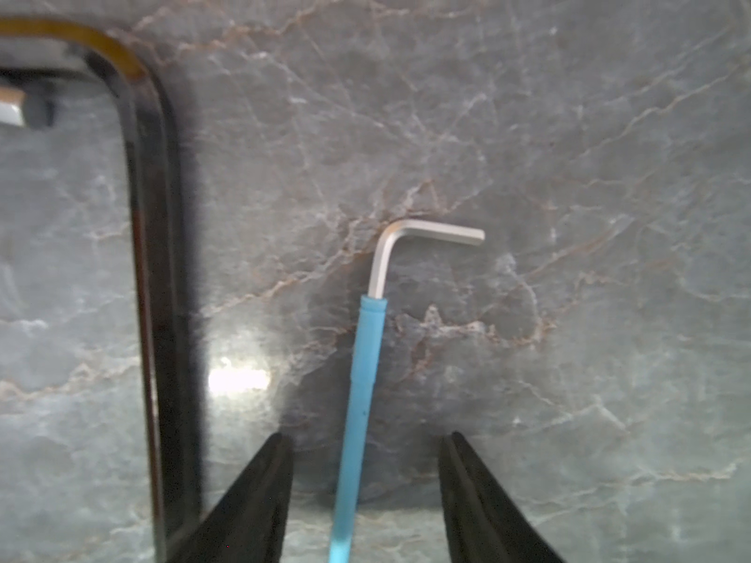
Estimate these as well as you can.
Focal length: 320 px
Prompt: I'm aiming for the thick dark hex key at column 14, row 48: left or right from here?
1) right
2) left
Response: 2

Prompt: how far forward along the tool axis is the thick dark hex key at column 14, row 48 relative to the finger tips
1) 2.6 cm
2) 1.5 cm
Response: 1

